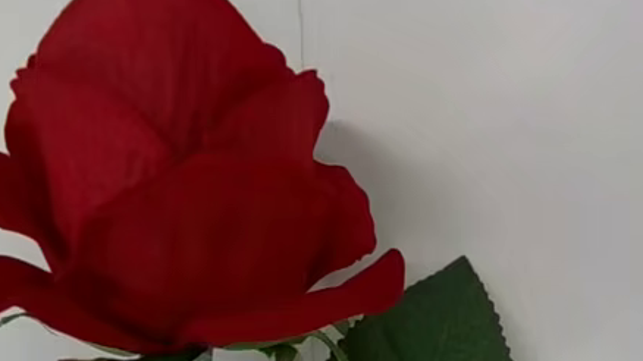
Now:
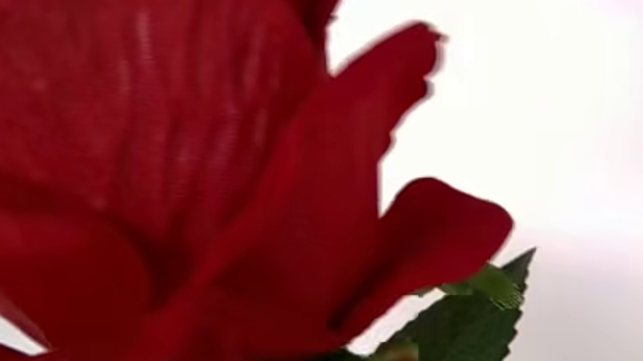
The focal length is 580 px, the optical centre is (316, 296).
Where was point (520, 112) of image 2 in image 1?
out of view
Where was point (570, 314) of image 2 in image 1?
out of view
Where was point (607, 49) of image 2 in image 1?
out of view
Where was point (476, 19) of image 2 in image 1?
out of view
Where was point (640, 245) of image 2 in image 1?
out of view
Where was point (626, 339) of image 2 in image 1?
out of view
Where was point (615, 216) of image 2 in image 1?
out of view
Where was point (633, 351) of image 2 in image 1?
out of view
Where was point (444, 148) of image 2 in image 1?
out of view
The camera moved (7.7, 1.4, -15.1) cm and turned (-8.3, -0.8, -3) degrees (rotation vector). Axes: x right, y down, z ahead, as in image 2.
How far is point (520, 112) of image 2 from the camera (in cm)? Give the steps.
Match in image 1: out of view, so can't triangulate
Depth by eye ≈ 24.8 cm
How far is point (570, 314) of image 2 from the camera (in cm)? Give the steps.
Match in image 1: out of view, so can't triangulate
Depth by eye ≈ 26.5 cm
